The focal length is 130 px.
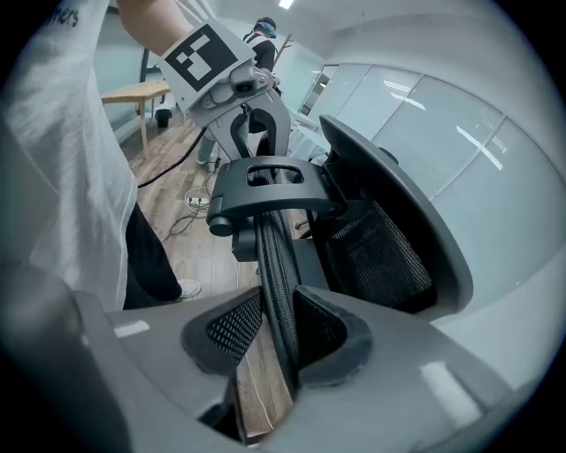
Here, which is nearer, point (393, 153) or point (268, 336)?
point (268, 336)

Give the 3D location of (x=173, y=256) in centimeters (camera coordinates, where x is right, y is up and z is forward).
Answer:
(-85.6, -24.1, 85.4)

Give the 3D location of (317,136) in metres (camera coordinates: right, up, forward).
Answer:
(0.520, 1.395, 1.855)

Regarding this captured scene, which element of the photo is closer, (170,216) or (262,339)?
(262,339)

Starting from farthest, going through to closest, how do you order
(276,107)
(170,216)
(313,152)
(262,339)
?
(313,152) → (170,216) → (262,339) → (276,107)

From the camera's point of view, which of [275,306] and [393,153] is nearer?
[275,306]

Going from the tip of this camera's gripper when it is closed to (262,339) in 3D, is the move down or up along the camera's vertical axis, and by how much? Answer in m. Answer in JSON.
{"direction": "down", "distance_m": 0.781}

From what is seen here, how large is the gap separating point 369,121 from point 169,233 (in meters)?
2.917

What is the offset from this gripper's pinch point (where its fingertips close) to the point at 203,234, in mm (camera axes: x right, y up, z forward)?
(-693, -33, 959)

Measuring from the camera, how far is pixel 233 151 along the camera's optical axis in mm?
158

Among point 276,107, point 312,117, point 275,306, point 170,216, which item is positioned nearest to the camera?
point 275,306

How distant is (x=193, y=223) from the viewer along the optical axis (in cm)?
107.0

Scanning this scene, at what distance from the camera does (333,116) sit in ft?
7.430

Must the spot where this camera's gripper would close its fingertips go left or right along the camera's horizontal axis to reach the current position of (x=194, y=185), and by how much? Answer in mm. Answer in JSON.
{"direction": "left", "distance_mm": 985}

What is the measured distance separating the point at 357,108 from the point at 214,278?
10.390 feet

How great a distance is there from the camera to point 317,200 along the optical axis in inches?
4.86

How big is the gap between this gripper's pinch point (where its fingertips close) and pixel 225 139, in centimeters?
18.2

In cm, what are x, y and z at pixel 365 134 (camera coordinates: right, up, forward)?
(126.8, 140.2, 165.6)

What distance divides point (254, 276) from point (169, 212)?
0.973 meters

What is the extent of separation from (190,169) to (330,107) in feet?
10.138

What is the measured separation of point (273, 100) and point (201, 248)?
45.20 inches

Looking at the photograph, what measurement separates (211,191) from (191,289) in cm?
101.8

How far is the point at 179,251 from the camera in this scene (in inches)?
35.09

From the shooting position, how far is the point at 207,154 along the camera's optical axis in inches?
56.84

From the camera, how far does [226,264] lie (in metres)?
1.027

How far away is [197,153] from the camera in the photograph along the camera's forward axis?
1.574m

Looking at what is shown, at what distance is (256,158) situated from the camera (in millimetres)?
136
